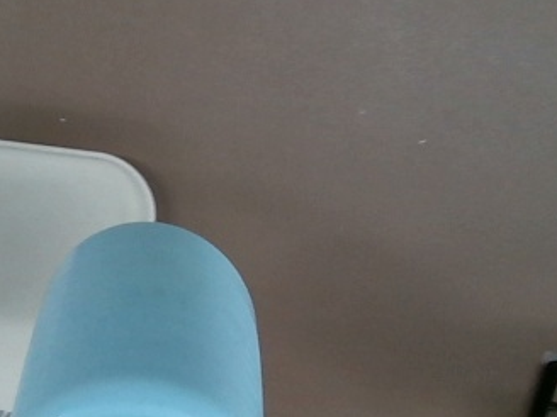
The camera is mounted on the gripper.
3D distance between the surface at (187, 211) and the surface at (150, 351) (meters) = 0.234
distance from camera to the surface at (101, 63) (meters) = 0.345
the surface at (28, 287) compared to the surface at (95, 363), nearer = surface at (95, 363)
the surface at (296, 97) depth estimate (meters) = 0.366
